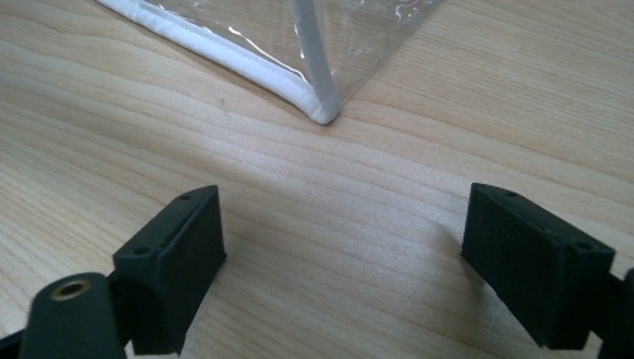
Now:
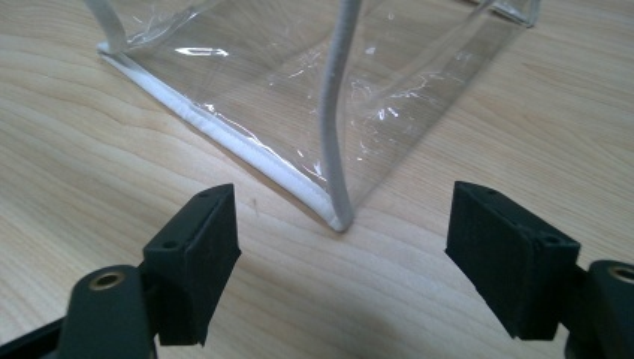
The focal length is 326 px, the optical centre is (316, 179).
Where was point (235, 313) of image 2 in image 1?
hidden
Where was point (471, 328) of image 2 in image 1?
hidden
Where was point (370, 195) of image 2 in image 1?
[359, 86]
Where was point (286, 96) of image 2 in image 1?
out of view
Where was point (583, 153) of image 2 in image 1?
[612, 29]
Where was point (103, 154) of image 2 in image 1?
[39, 64]
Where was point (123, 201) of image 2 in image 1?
[64, 111]
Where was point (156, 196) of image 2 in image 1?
[104, 104]
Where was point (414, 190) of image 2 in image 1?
[412, 78]
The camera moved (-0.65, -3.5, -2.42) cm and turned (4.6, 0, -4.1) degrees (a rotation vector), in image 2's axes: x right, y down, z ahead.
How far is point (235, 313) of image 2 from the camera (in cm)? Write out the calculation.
In image 1: hidden, so can't triangulate
Depth by eye ~ 13.1 cm
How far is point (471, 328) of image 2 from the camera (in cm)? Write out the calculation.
In image 1: hidden, so can't triangulate
Depth by eye ~ 13.1 cm
